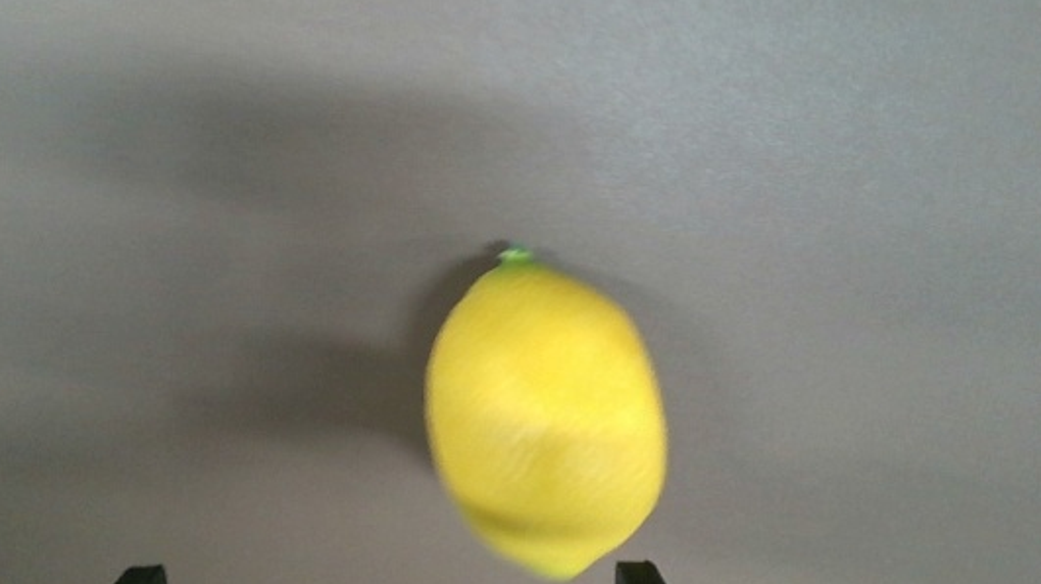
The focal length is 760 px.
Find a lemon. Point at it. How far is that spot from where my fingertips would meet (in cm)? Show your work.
Where the fingertips would meet: at (393, 573), depth: about 16.4 cm
Lemon: at (545, 422), depth: about 18.0 cm
Ahead = object depth - fingertip depth = 18.0 - 16.4 = 1.6 cm
Right of the fingertips: about 3.5 cm
Down from the fingertips: about -3.0 cm
Distance = sqrt(ahead^2 + right^2 + down^2) = sqrt(1.6^2 + 3.5^2 + (-3.0)^2) = 4.9 cm
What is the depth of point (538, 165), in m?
0.209
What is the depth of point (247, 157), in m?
0.212
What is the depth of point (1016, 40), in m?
0.197
